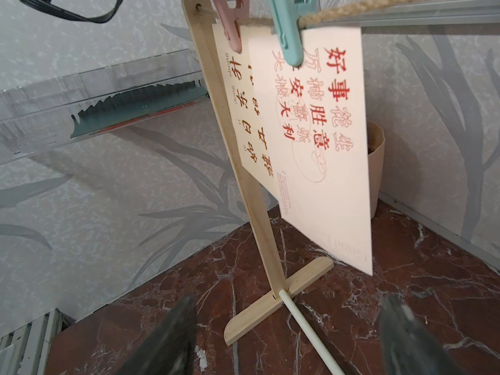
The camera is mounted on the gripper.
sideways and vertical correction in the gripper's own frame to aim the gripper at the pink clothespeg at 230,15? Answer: left: 44 millimeters, up: 82 millimeters
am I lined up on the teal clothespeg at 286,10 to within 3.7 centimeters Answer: no
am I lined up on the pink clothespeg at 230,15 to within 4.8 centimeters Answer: no
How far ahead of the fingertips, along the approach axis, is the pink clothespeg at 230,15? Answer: around 155 millimeters
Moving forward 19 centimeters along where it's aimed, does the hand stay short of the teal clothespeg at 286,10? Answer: no
